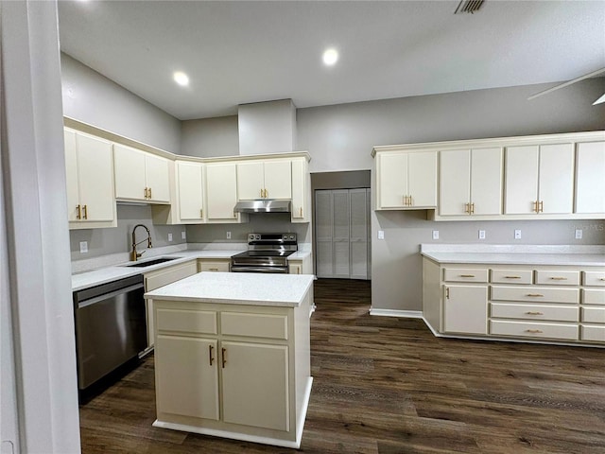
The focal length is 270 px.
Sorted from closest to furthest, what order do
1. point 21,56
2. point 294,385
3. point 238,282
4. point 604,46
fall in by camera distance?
point 21,56
point 294,385
point 238,282
point 604,46

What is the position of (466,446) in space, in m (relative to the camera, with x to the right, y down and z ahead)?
(1.04, 1.39, 1.69)

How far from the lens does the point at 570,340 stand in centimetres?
284

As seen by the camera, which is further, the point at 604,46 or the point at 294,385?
the point at 604,46

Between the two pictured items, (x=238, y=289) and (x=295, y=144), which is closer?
(x=238, y=289)

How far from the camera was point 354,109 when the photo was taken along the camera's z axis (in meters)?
3.92

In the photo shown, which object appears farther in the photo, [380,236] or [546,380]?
[380,236]

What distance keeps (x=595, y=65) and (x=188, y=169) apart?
5.17 m

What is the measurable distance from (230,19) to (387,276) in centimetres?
348

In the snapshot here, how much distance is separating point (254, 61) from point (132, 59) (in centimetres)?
126

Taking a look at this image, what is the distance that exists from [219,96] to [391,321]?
12.7 ft

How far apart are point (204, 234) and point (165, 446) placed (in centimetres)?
311

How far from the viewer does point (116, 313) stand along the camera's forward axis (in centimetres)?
239

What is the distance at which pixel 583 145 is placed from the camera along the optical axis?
3.00 metres

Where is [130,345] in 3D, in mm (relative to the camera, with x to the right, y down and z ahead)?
(-1628, 1126, 2529)

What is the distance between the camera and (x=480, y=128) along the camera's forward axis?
3.59 meters

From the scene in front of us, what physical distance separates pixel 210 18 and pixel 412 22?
175 cm

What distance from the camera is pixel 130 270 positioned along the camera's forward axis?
8.98 feet

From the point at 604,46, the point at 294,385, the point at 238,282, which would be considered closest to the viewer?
the point at 294,385

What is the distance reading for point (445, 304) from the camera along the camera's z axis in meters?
3.07

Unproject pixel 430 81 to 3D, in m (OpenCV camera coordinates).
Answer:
(1.61, -1.82, 3.35)

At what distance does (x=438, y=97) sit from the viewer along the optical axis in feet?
12.1

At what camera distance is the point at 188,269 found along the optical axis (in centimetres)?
352
